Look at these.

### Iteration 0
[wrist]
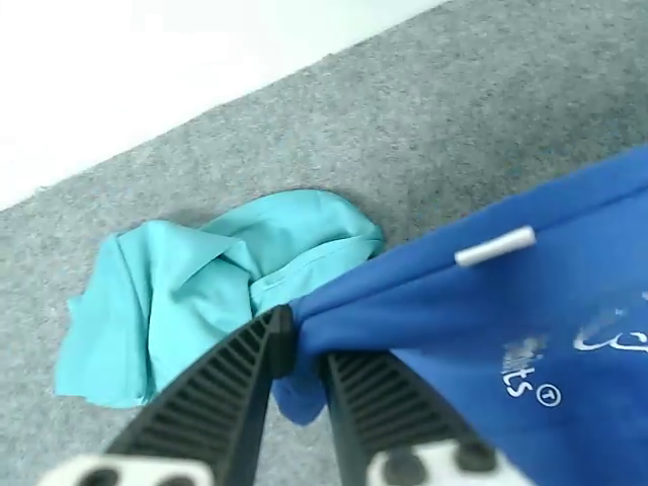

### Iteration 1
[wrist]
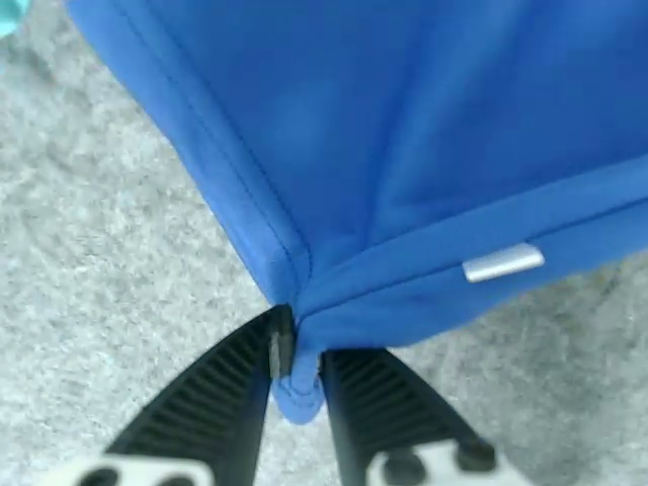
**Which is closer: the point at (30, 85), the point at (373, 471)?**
The point at (373, 471), by the look of it.

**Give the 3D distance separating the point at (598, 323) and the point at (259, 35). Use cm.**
Just about 16.4cm.

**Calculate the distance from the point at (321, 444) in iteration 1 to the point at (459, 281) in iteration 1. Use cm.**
It comes to 12.1cm.

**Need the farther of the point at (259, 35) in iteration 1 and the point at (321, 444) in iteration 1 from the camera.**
The point at (321, 444) in iteration 1, I'd say.

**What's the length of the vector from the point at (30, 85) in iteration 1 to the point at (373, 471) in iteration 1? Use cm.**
Roughly 13.6cm.

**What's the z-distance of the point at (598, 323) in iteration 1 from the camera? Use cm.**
Estimated at 18.1cm.

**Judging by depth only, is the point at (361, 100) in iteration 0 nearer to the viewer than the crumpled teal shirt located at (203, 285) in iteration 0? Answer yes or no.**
no

